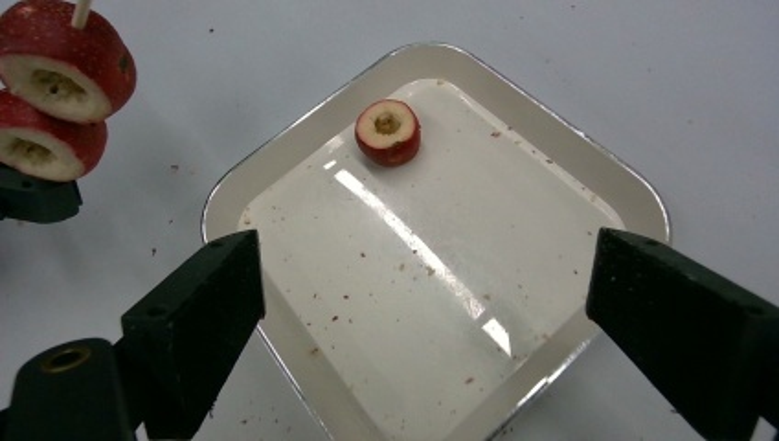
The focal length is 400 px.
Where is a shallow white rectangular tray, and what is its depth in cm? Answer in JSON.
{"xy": [429, 254], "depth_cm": 16.9}
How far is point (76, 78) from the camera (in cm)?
10.6
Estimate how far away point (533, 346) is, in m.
0.150
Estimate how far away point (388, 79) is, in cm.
20.3
